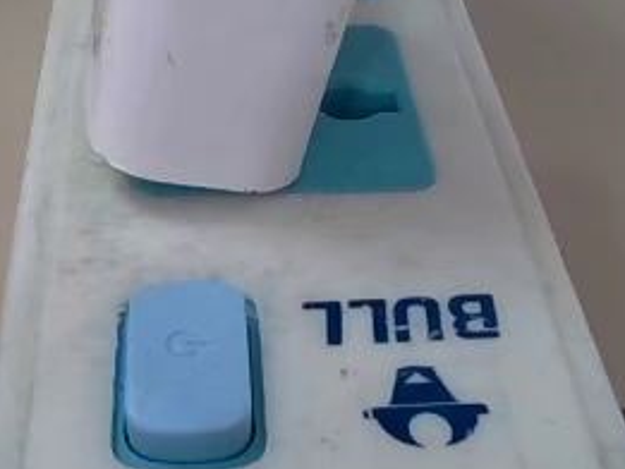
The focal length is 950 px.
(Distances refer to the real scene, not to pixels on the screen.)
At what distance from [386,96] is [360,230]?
22 mm

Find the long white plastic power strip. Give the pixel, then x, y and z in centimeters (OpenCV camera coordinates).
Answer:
[302,393], at (-0.1, 1.4, 8.0)

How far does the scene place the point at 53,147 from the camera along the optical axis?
0.330 ft

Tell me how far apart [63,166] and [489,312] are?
0.149ft

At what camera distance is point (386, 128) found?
0.105 m

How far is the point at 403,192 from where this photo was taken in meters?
0.098

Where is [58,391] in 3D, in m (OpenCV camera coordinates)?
(-0.021, 0.013, 0.078)

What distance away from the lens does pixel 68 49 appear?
0.117m

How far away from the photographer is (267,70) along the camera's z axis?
89mm

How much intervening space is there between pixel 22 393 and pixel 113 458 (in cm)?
1.1

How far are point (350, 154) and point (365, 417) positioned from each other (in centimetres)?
3.3

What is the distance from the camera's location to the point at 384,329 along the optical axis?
0.085 m

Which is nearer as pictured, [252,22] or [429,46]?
[252,22]

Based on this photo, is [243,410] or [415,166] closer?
[243,410]

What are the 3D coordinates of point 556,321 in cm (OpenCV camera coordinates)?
(2.2, 0.8, 8.7)

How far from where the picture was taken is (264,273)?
3.48 inches

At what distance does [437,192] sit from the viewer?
0.099 m

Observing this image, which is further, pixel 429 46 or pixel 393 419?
pixel 429 46
